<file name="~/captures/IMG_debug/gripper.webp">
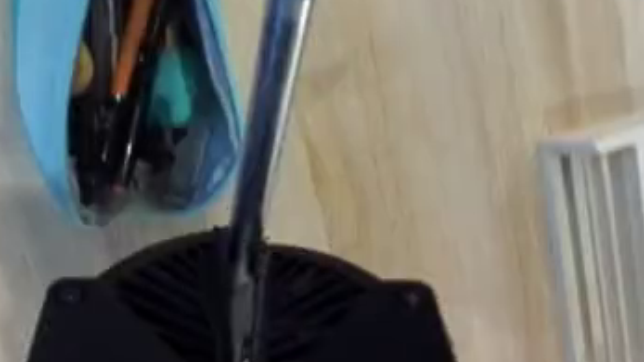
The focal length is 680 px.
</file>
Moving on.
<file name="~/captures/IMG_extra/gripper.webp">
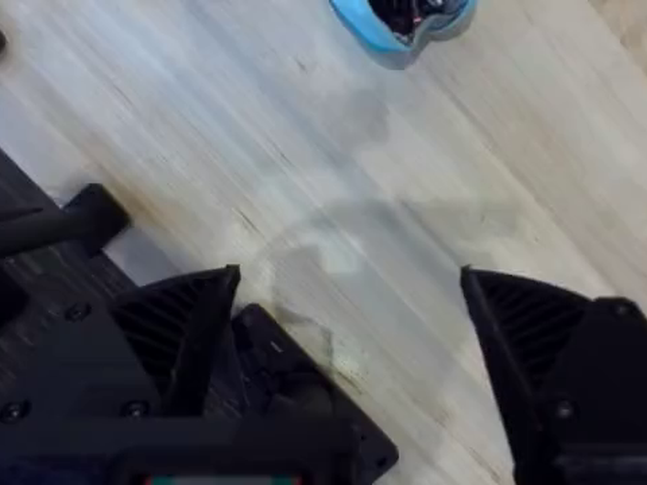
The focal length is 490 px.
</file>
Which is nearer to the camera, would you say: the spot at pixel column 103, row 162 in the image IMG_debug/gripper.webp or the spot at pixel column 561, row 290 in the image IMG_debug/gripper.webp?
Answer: the spot at pixel column 103, row 162 in the image IMG_debug/gripper.webp
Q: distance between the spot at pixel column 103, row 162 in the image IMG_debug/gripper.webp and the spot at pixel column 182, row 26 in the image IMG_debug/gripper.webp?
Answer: approximately 8.4 cm
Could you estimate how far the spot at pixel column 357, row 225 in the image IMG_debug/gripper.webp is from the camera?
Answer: approximately 45.5 cm
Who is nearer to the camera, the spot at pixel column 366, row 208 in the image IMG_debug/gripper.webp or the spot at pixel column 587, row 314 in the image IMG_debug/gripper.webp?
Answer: the spot at pixel column 366, row 208 in the image IMG_debug/gripper.webp
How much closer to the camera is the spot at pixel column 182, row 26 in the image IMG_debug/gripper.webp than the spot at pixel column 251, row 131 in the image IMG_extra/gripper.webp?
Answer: 6.4 cm
